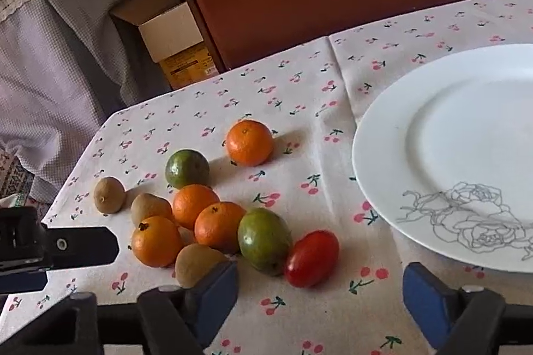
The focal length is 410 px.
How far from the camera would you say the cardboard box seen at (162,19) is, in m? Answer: 0.562
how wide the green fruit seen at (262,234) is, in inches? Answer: 1.1
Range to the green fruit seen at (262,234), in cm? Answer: 19.3
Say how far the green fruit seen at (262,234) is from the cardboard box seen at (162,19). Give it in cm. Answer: 50.3
